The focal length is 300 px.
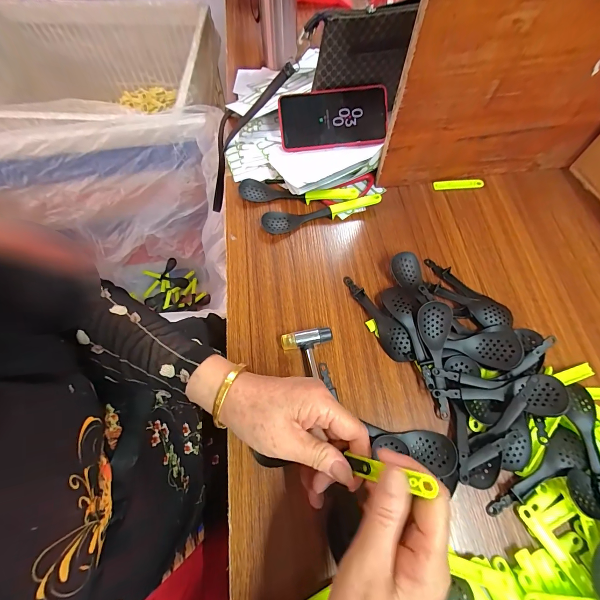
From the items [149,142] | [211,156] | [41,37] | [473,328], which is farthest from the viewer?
[41,37]

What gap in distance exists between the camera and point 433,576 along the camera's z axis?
0.612 ft

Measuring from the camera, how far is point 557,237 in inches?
17.53

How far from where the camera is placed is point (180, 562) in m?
0.356

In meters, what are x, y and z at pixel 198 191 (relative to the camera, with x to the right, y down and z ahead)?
(-0.299, -0.322, 0.900)

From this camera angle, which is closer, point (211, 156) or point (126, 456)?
point (126, 456)

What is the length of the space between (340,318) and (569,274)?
32.8 centimetres

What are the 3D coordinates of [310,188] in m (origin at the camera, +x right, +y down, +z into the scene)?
(0.015, -0.159, 0.434)

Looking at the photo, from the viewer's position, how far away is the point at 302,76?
554mm

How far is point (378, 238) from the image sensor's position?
0.439 m

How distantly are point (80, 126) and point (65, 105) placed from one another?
0.095 meters

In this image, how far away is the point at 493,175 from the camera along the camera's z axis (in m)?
0.488

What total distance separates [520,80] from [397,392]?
1.296 ft

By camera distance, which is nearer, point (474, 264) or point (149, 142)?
point (474, 264)

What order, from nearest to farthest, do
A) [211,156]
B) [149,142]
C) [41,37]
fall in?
[211,156], [149,142], [41,37]

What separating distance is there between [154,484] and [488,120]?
61.0cm

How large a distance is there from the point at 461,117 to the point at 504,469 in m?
0.418

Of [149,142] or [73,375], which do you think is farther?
[149,142]

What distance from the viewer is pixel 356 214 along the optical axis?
470 mm

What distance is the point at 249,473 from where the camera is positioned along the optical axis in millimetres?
316

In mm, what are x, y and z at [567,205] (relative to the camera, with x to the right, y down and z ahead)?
(410, -145, 466)

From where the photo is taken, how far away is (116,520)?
306 millimetres

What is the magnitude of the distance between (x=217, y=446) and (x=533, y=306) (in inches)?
18.61
